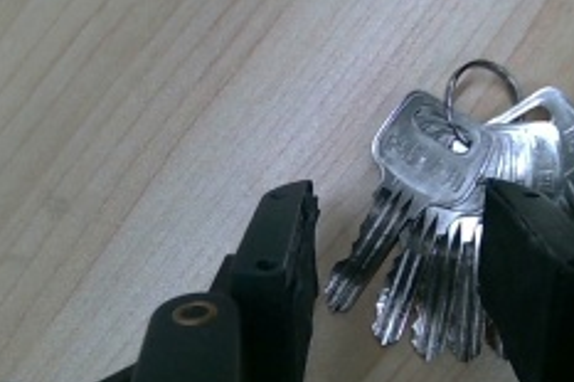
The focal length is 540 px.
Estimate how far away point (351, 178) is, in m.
0.12
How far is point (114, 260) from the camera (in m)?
0.12
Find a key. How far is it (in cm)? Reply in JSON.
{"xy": [429, 166], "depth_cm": 11.8}
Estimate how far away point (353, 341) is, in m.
0.12
